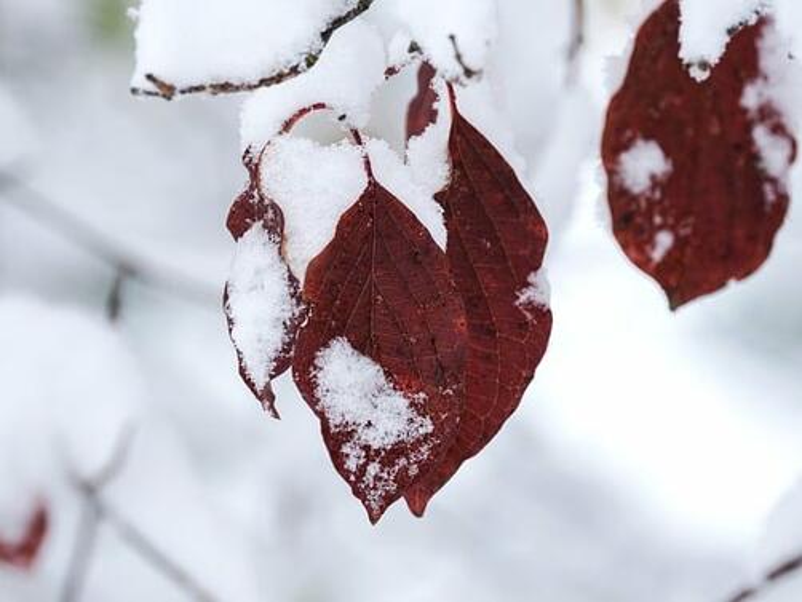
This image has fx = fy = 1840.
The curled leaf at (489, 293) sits 0.291 meters from the camera.
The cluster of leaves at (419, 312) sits 0.282 meters from the camera.
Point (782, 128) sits 0.305 meters from the camera.
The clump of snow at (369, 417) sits 0.283 meters from the camera.
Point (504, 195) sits 0.291 meters from the camera.
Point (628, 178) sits 0.299 meters from the camera.
